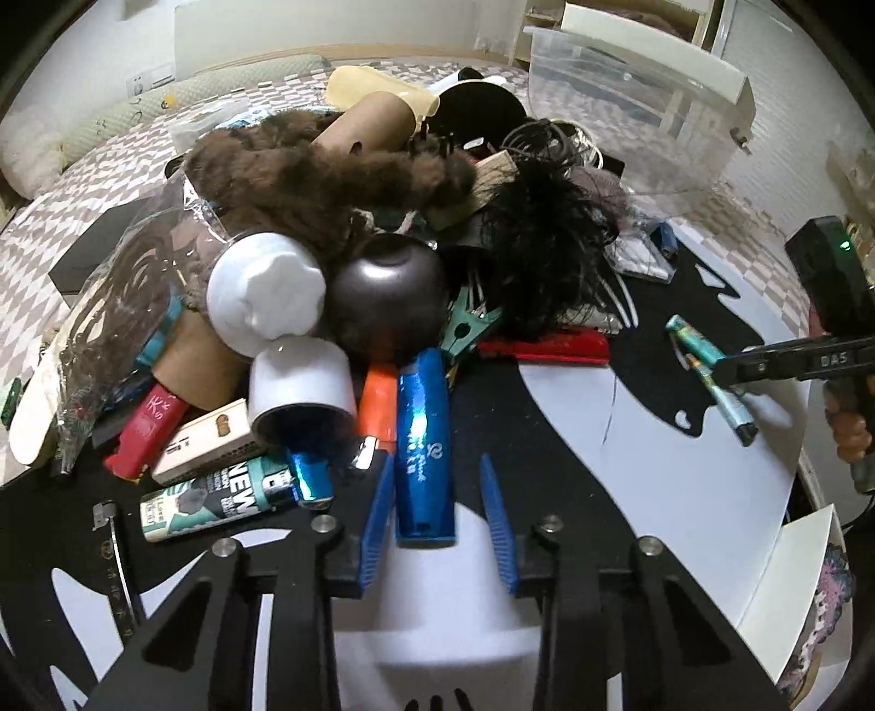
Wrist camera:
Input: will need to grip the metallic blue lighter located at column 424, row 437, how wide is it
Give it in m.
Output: 0.021 metres.
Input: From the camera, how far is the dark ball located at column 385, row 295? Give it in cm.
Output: 13.4 centimetres.
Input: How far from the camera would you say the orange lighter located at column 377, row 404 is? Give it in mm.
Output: 140 millimetres.
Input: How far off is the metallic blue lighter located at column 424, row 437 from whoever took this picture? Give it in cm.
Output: 12.9 centimetres.
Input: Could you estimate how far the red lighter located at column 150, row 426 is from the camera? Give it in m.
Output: 0.103 metres.
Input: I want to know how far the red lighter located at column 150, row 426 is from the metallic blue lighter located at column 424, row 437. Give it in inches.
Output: 4.7 inches.
